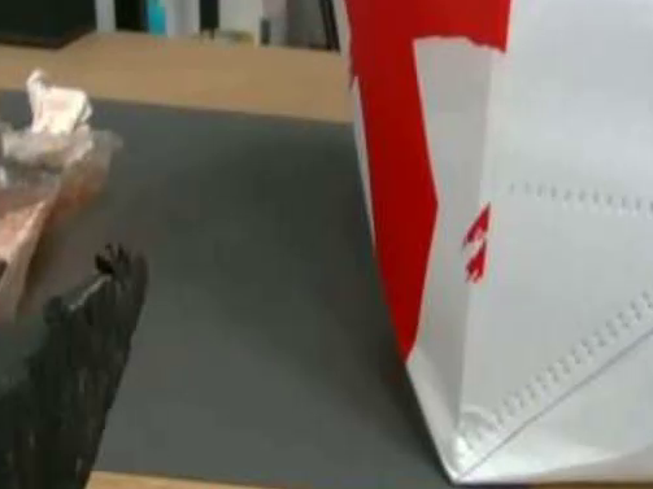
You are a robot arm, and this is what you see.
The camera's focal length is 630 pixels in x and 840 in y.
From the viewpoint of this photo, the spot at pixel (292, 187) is 49.5cm away.
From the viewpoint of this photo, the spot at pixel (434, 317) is 26.1cm away.
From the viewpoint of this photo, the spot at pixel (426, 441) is 28.4cm away.
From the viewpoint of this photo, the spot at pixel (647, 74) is 21.2cm away.
